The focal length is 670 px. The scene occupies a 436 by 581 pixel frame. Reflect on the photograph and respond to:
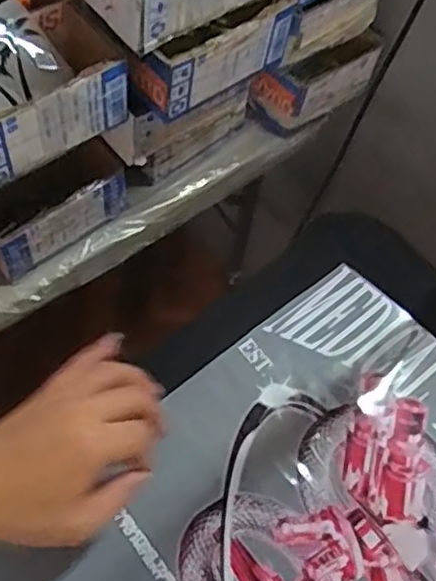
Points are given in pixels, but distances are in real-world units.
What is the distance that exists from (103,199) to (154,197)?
0.276 ft

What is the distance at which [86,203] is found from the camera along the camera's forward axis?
688 mm

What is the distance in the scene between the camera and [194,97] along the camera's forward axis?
618 millimetres

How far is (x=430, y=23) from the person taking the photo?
752mm

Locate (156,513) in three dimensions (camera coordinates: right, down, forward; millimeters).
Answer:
(-44, 157, 475)

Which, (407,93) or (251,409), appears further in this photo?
(407,93)

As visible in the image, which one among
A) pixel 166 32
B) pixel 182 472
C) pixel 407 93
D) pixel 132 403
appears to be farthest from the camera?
pixel 407 93

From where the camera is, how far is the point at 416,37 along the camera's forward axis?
761 mm

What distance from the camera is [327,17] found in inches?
28.86

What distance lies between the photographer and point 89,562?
1.498 ft

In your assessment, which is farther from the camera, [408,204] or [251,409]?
[408,204]

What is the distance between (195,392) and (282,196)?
2.255ft

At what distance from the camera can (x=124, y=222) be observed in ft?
2.479

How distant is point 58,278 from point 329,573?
0.412 m

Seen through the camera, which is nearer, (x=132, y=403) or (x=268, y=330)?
(x=132, y=403)

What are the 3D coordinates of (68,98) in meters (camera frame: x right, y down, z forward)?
(-0.122, -0.156, 0.533)

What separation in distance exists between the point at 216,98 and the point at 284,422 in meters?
0.343

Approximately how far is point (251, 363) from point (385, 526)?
151 millimetres

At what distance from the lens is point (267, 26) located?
0.606 m

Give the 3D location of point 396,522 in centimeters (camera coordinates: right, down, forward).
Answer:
(12.7, 16.5, 48.8)

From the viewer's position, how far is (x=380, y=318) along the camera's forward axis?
22.37 inches

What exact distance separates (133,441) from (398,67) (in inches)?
22.77

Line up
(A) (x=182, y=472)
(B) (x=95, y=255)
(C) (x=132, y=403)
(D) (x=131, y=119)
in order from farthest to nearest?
(B) (x=95, y=255) > (D) (x=131, y=119) > (A) (x=182, y=472) > (C) (x=132, y=403)
